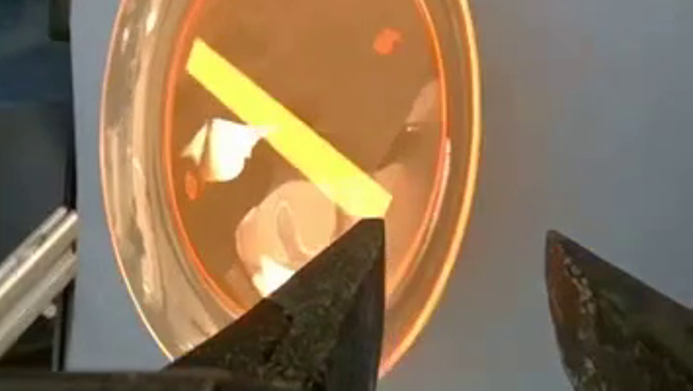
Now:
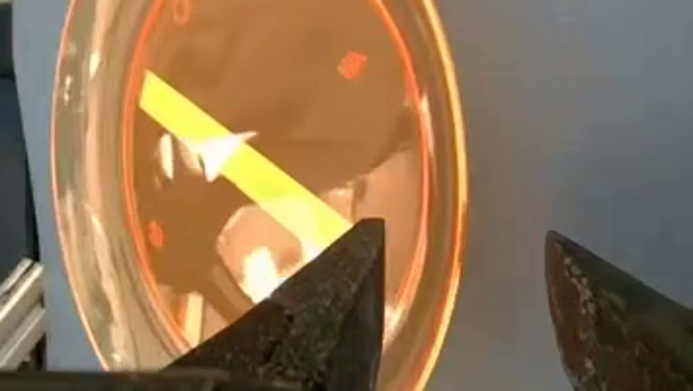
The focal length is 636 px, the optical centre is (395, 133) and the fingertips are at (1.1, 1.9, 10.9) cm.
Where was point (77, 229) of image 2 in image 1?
[119, 174]
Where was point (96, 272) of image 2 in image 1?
[134, 211]
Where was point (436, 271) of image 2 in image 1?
[439, 243]
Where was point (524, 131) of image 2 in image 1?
[534, 122]
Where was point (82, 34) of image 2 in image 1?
out of view
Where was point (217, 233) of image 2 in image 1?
[255, 190]
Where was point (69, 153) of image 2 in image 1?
[119, 102]
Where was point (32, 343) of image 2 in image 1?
[58, 289]
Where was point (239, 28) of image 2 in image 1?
[287, 5]
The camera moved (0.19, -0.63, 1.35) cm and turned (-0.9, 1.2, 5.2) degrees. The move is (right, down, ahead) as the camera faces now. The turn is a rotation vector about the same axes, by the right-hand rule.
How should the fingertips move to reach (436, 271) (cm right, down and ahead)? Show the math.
Same point in image 1: (439, 243)
Lens distortion: small
With the camera's turn undone = (439, 243) rotated by (0.9, -1.2, -5.2) degrees = (435, 229)
Shift in y = 229 - 271 = -42 px
Pixels from centre = 229 - 133 = 96 px
Depth = (focal length · move down - pixels from centre · move ahead) / shift = (636 · (-0.63) - 96 · 1.35) / (-42) = (-400.68 - 129.6) / (-42) = -530.28 / (-42) = 12.6 cm
Right of the camera = (x - centre x) · depth / focal length = (436 - 395) · 12.6 / 636 = 0.8 cm
Down from the camera = (y - centre y) · depth / focal length = (271 - 133) · 12.6 / 636 = 2.7 cm
Offset = (right, down, depth) - fingertips = (0.8, 2.7, 12.6) - (1.1, 1.9, 10.9) = (-0.3, 0.8, 1.7) cm
Between the fingers? maybe
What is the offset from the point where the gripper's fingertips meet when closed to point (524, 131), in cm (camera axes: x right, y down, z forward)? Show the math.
Same point in image 1: (534, 122)
Lens distortion: small
With the camera's turn undone = (534, 122) rotated by (0.9, -1.2, -5.2) degrees = (518, 100)
Shift in y = 100 - 131 = -31 px
Pixels from centre = 100 - 133 = -33 px
Depth = (focal length · move down - pixels from centre · move ahead) / shift = (636 · (-0.63) - (-33) · 1.35) / (-31) = (-400.68 - (-44.55)) / (-31) = -356.13 / (-31) = 11.5 cm
Right of the camera = (x - centre x) · depth / focal length = (524 - 395) · 11.5 / 636 = 2.3 cm
Down from the camera = (y - centre y) · depth / focal length = (131 - 133) · 11.5 / 636 = 0.0 cm
Offset = (right, down, depth) - fingertips = (2.3, 0.0, 11.5) - (1.1, 1.9, 10.9) = (1.2, -1.9, 0.6) cm
Between the fingers? maybe
